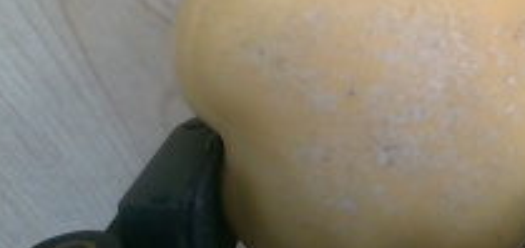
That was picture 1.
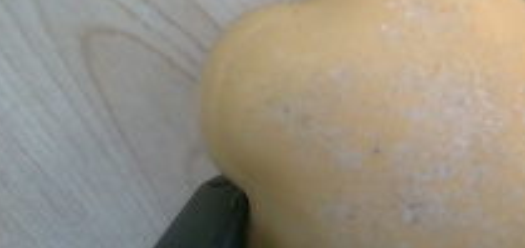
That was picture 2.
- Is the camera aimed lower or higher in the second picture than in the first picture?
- higher
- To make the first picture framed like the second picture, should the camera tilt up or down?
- up
